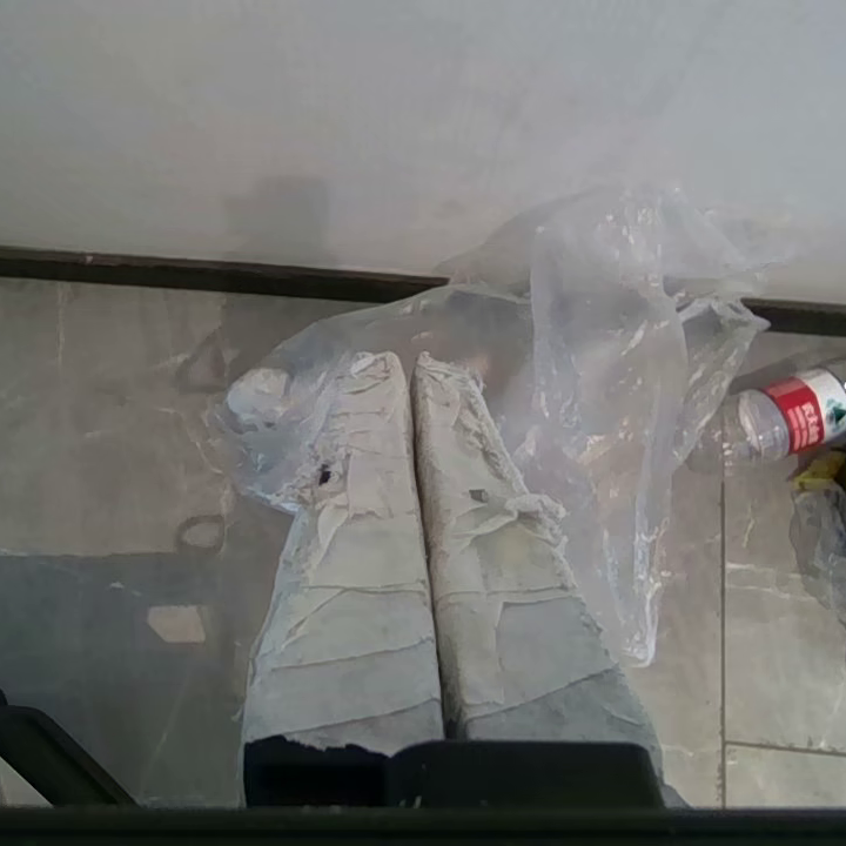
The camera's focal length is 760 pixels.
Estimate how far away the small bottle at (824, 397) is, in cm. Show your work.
Real span ≈ 6.0 cm
Edge pixels: (814, 369), (838, 437)
Span in the image = √((838 − 814)² + (437 − 369)²) = 72 px
Distance = focal length × real span ÷ span in the image = 760 × 6.0 ÷ 72 = 63.3 cm
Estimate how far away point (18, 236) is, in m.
0.68
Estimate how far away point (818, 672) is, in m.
0.62
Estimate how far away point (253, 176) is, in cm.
54.0
